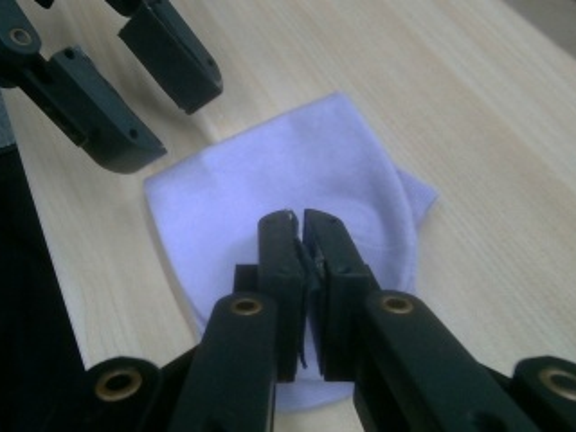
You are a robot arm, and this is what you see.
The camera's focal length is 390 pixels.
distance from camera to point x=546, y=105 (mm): 179
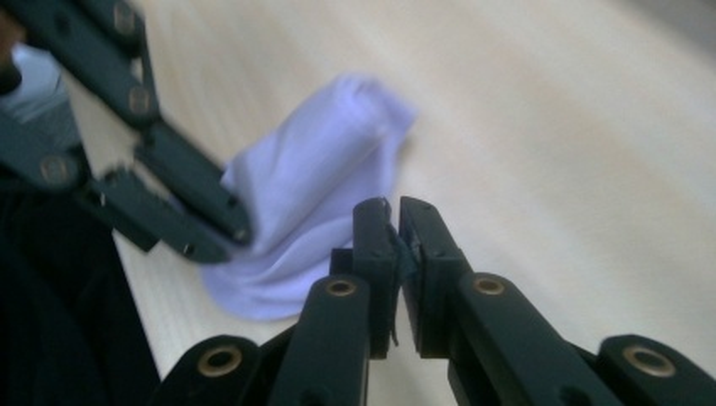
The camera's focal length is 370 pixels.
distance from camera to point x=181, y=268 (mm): 144
